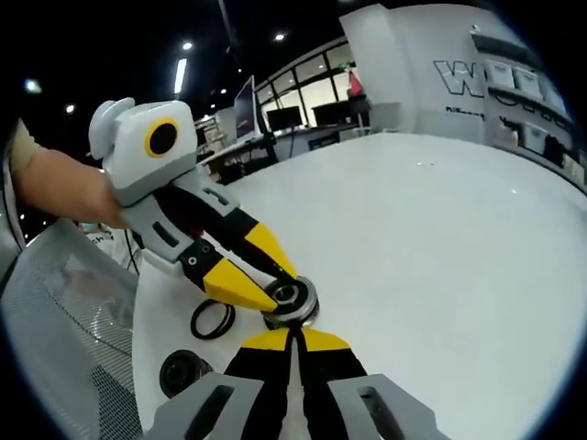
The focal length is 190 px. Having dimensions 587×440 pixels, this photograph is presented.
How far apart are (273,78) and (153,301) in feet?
15.257

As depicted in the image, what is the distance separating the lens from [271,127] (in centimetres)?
220.6

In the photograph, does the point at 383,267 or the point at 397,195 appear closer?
the point at 383,267

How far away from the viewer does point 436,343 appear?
0.083 metres

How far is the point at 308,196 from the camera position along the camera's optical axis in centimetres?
31.6

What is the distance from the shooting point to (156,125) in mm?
84

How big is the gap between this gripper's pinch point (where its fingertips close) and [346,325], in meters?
0.031

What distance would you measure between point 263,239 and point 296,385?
0.100m

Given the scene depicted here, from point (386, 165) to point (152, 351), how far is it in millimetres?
501

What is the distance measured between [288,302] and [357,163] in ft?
1.333

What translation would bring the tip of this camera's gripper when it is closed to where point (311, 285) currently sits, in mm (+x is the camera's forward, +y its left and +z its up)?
(7, -7, 25)

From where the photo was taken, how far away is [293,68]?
284.7 cm

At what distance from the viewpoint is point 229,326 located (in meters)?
0.135

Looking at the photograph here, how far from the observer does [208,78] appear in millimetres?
2533

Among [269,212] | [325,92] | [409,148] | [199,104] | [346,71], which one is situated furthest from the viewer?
[199,104]

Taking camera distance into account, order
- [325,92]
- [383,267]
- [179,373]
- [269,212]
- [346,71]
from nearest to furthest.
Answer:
[179,373]
[383,267]
[269,212]
[346,71]
[325,92]

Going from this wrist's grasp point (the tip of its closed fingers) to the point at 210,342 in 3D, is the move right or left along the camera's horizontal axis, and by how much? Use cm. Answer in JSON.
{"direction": "left", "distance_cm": 7.1}

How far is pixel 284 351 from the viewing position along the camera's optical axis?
0.076 m

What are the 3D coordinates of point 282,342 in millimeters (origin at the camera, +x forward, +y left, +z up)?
(84, 7, -54)

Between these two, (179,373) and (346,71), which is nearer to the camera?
(179,373)

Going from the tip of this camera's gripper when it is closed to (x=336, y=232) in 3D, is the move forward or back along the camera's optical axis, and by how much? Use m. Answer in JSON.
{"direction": "forward", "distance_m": 0.087}

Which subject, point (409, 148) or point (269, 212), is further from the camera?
point (409, 148)

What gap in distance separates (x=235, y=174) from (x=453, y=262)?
308.5 cm

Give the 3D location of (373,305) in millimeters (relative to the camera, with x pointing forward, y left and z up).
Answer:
(124, -56, -52)

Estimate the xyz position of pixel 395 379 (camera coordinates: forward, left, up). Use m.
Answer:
(0.075, -0.056, -0.083)

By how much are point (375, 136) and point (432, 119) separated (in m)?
0.388

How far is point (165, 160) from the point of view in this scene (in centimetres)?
10.2
